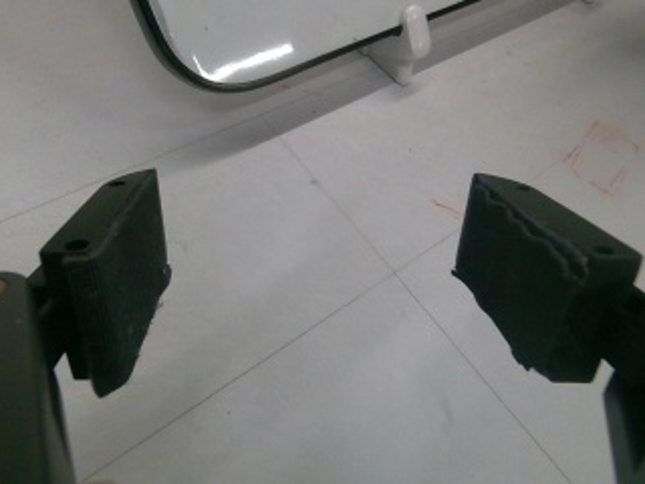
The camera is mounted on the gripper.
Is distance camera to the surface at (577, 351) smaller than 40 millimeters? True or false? false
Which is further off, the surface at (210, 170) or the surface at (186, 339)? the surface at (210, 170)
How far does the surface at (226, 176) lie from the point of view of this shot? 175 millimeters
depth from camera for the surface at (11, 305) 65 millimeters
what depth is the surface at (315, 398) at 140 millimeters
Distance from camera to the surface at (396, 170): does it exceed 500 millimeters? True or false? false
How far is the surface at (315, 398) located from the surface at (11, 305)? 97 millimeters
